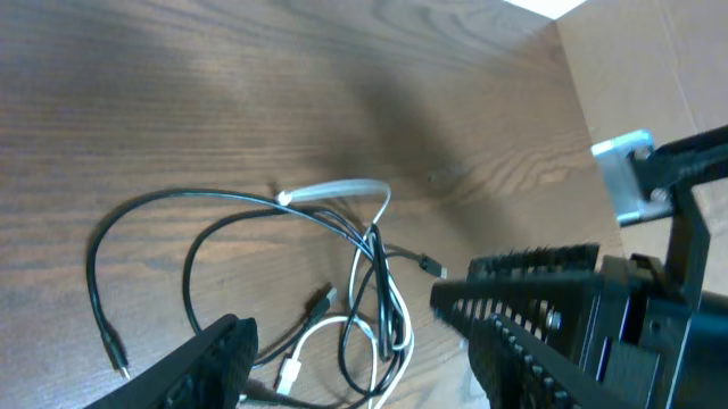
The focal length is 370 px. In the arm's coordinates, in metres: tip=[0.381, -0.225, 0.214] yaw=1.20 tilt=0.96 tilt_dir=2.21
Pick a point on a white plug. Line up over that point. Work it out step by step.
White plug: pixel (291, 365)
Going straight down, the gripper lands at: (178, 324)
Gap right in the picture: about 0.091 m
Gap up in the picture: about -0.031 m
Picture right, in the arm's axes = (cos(yaw), sin(yaw)) = (cos(1.20), sin(1.20)) = (0.362, 0.932)
Picture up, in the arm's axes = (-sin(yaw), cos(yaw)) = (-0.932, 0.362)
Move = gap right * picture right + gap up * picture up = 0.091 * (0.362, 0.932) + (-0.031) * (-0.932, 0.362) = (0.062, 0.074) m
New position = tip + move = (0.381, -0.225) + (0.062, 0.074) = (0.443, -0.151) m
Length of the move = sqrt(0.062^2 + 0.074^2) = 0.097 m
Already lined up (within 0.02 m)? 0.097 >= 0.02, so no
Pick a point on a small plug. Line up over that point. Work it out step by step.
Small plug: pixel (430, 266)
Going straight down, the gripper lands at: (178, 324)
Gap right in the picture: about 0.254 m
Gap up in the picture: about 0.067 m
Picture right, in the arm's axes = (cos(yaw), sin(yaw)) = (cos(1.20), sin(1.20)) = (0.362, 0.932)
Picture up, in the arm's axes = (-sin(yaw), cos(yaw)) = (-0.932, 0.362)
Move = gap right * picture right + gap up * picture up = 0.254 * (0.362, 0.932) + 0.067 * (-0.932, 0.362) = (0.030, 0.261) m
New position = tip + move = (0.381, -0.225) + (0.030, 0.261) = (0.411, 0.036) m
Length of the move = sqrt(0.030^2 + 0.261^2) = 0.263 m
Already lined up (within 0.02 m)? 0.263 >= 0.02, so no
